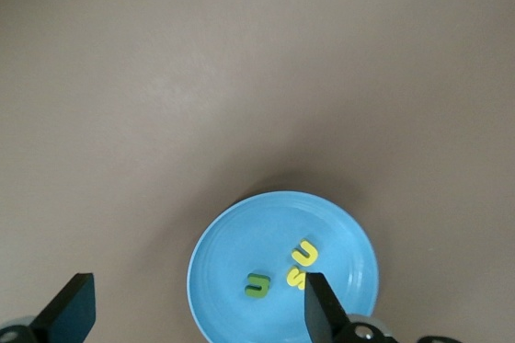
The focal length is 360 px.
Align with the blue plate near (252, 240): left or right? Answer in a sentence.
It's right for the blue plate near (252, 240).
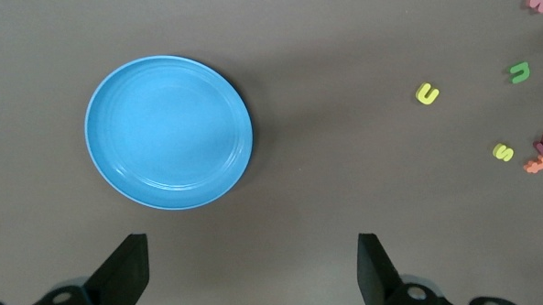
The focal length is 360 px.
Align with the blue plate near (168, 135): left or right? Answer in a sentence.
It's left for the blue plate near (168, 135).
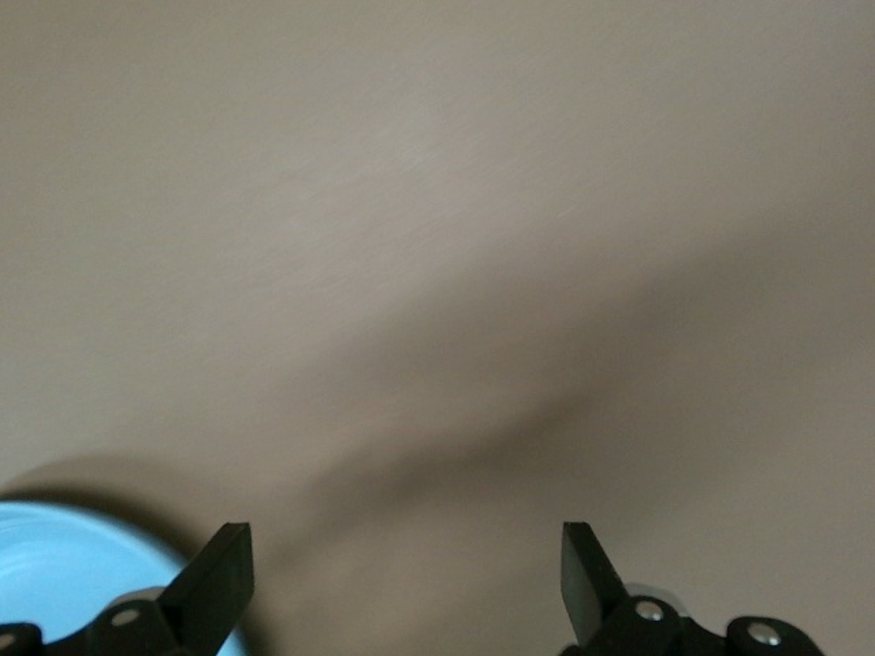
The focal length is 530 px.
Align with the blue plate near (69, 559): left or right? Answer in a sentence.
It's left for the blue plate near (69, 559).
